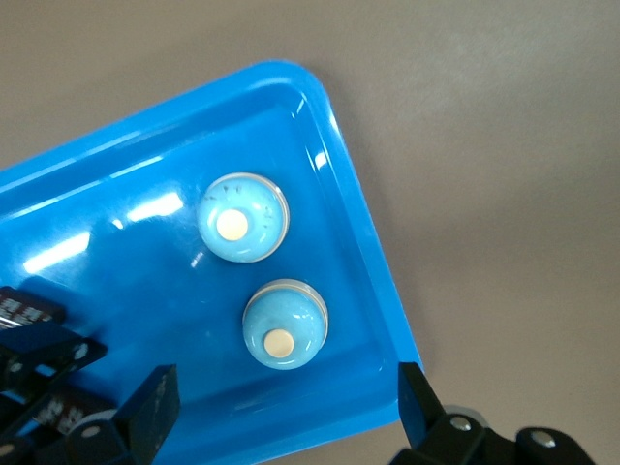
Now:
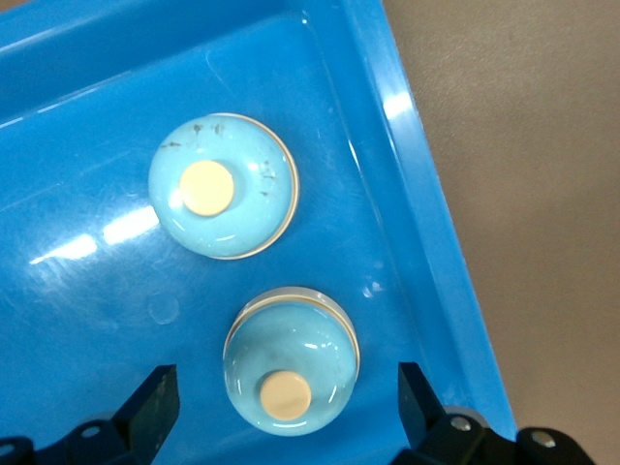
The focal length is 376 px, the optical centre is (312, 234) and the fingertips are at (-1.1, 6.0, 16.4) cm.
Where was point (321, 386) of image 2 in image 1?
[300, 338]
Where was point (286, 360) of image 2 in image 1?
[279, 323]
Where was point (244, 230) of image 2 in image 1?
[254, 246]
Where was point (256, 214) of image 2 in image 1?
[261, 238]
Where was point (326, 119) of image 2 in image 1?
[305, 172]
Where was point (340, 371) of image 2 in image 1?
[313, 330]
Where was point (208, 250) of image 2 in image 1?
[233, 258]
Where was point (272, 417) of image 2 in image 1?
[272, 356]
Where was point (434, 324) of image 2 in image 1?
[370, 300]
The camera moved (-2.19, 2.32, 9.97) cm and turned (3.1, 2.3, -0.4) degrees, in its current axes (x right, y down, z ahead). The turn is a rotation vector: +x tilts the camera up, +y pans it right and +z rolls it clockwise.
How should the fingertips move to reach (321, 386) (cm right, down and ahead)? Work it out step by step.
In image 1: (300, 338)
Lens distortion: small
Without the rotation = (300, 338) rotated by (-3.1, -2.3, 0.4) degrees = (284, 360)
Parallax in x = 284 − 321 = -37 px
Pixels from centre = 284 − 312 = -28 px
Depth = (focal length × move right − pixels from centre × move ahead) / parallax = (376 × (-2.19) − (-28) × 9.97) / (-37) = (-823.44 − (-279.16)) / (-37) = -544.28 / (-37) = 14.7 cm
Right of the camera = (x − centre x) × depth / focal length = (321 − 312) × 14.7 / 376 = 0.4 cm
Down from the camera = (y − centre y) × depth / focal length = (386 − 234) × 14.7 / 376 = 5.9 cm
From the fingertips = (right, down, depth) − fingertips = (0.4, 5.9, 14.7) − (-1.1, 6.0, 16.4) = (1.5, -0.1, -1.7) cm
If I closed now, would that point be between the fingertips? yes
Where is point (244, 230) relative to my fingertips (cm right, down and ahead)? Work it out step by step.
In image 1: (254, 246)
Lens distortion: small
Without the rotation = (254, 246) rotated by (-3.1, -2.3, 0.4) degrees = (238, 266)
Parallax in y = 266 − 230 = 36 px
Pixels from centre = 266 − 234 = 32 px
Depth = (focal length × move down − pixels from centre × move ahead) / parallax = (376 × 2.32 − 32 × 9.97) / 36 = (872.32 − 319.04) / 36 = 553.28 / 36 = 15.4 cm
Right of the camera = (x − centre x) × depth / focal length = (244 − 312) × 15.4 / 376 = -2.8 cm
Down from the camera = (y − centre y) × depth / focal length = (230 − 234) × 15.4 / 376 = -0.2 cm
From the fingertips = (right, down, depth) − fingertips = (-2.8, -0.2, 15.4) − (-1.1, 6.0, 16.4) = (-1.7, -6.2, -1.0) cm
If I closed now, would that point be between the fingertips? no
